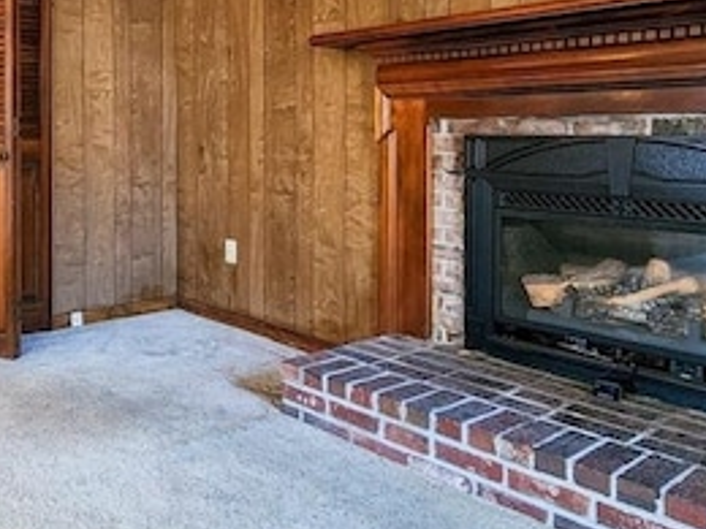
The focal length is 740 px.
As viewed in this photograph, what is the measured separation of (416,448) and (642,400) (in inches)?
28.4

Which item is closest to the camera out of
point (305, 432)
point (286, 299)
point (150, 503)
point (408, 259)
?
point (150, 503)

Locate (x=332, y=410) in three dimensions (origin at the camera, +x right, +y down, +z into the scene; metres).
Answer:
(-0.10, 0.47, 2.61)

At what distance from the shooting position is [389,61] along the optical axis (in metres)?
3.01

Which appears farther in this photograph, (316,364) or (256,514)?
(316,364)

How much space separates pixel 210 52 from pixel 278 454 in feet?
7.49

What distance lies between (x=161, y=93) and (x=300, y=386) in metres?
2.08

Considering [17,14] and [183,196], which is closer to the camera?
[17,14]

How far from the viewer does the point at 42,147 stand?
3512 millimetres

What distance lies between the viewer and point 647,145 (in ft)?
8.36

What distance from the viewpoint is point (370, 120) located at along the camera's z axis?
326 centimetres

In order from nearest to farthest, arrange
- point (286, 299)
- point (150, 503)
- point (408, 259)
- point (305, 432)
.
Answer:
point (150, 503) < point (305, 432) < point (408, 259) < point (286, 299)

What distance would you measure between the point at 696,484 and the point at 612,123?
1.11 m

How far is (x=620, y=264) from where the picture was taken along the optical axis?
2748 mm

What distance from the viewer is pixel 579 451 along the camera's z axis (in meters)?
2.19

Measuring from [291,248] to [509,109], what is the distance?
1279mm

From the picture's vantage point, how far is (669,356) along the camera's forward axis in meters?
2.59

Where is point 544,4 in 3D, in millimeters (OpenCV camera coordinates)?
(551, -802, 2391)

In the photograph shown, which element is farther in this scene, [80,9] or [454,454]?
[80,9]

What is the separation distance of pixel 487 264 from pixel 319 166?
3.10 feet

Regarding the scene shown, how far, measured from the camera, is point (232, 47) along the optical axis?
3.74 metres

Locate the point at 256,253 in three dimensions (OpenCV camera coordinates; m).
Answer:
(-0.51, -0.06, 3.79)

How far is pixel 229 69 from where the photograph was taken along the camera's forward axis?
3.77m
